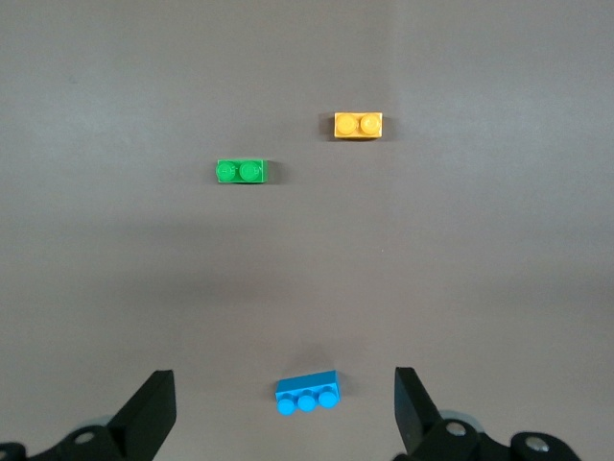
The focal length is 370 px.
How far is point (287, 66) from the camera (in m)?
0.517
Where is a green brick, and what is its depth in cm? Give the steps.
Location: (233, 170)
Edge pixels: (216, 170), (267, 170)
Size in the image = 267 - 216 = 51 px
Real size: about 6.7 cm
Distance = focal length * real size / size in the image = 370 * 6.7 / 51 = 48.6 cm
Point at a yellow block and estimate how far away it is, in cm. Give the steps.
Location: (352, 125)
Edge pixels: (335, 125), (381, 125)
Size in the image = 381 - 335 = 46 px
Real size: about 6.0 cm
Distance = focal length * real size / size in the image = 370 * 6.0 / 46 = 48.3 cm
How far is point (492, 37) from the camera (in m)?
0.496
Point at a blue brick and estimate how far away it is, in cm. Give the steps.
Location: (303, 393)
Edge pixels: (276, 399), (340, 387)
Size in the image = sqrt((340 - 276)^2 + (399 - 387)^2) = 65 px
Real size: about 9.6 cm
Distance = focal length * real size / size in the image = 370 * 9.6 / 65 = 54.6 cm
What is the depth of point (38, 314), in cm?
60.0
